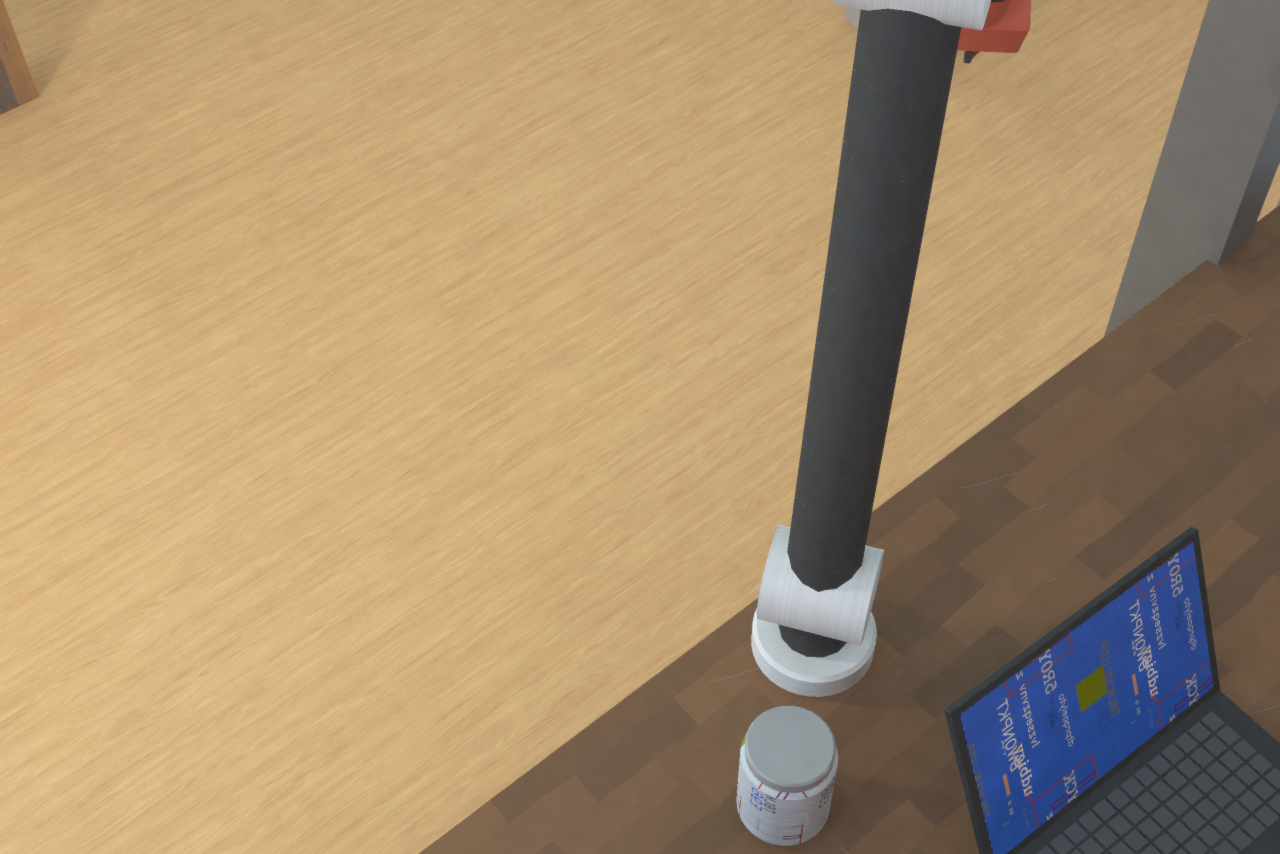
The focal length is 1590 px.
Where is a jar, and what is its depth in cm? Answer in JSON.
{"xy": [786, 775], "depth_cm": 138.8}
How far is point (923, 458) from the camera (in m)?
2.687
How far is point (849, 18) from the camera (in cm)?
344.8
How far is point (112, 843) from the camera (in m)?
2.256
